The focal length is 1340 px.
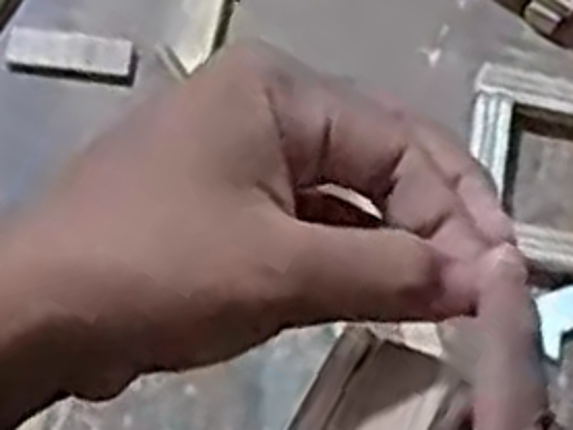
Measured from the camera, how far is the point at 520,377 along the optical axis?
33.2cm

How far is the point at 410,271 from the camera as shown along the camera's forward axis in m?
0.317

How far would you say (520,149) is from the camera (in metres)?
0.713

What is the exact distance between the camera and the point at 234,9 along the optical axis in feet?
2.394

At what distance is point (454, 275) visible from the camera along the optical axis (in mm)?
332

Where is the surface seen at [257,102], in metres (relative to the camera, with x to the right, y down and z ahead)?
(-0.007, -0.027, 0.323)

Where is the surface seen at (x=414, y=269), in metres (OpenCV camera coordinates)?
(0.030, 0.013, 0.317)

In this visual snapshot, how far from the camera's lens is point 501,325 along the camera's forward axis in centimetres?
33.5

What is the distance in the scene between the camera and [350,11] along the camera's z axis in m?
0.736

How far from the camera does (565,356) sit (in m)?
0.687

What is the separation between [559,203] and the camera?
2.332ft
